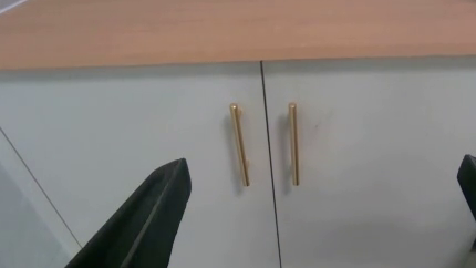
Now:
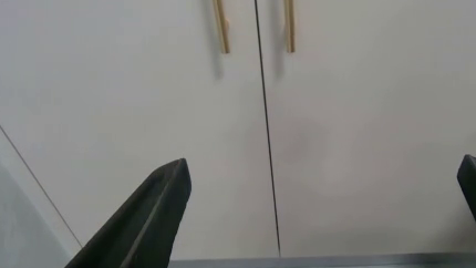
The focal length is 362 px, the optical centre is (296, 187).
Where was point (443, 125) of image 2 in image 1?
[416, 223]
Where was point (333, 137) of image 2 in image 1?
[329, 231]
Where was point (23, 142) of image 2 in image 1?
[81, 233]
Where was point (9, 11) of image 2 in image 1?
[83, 155]
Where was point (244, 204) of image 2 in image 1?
out of view
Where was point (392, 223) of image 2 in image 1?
out of view
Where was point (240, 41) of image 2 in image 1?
[257, 173]
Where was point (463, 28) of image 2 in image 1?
[428, 164]
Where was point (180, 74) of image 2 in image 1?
[210, 192]
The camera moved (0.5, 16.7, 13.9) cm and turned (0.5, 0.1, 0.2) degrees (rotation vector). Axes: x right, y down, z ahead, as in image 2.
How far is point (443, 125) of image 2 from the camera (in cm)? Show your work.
Match in image 1: (416, 223)
Lens distortion: small
With the camera's turn undone = (416, 223) rotated by (-0.5, -0.1, -0.2) degrees = (416, 226)
Shift in y = 226 - 125 = 101 px
Pixels from centre = 226 - 187 = 39 px
Depth = (focal length * move down - pixels from centre * move ahead) / shift = (362 * 16.7 - 39 * 13.9) / 101 = (6045.4 - 542.1) / 101 = 5503.3 / 101 = 54.5 cm
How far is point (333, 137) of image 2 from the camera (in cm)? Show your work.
Match in image 1: (329, 231)
Lens distortion: small
With the camera's turn undone = (329, 231) rotated by (-0.5, -0.1, -0.2) degrees = (329, 234)
Shift in y = 234 - 137 = 97 px
Pixels from centre = 234 - 187 = 47 px
Depth = (focal length * move down - pixels from centre * move ahead) / shift = (362 * 16.7 - 47 * 13.9) / 97 = (6045.4 - 653.3) / 97 = 5392.1 / 97 = 55.6 cm
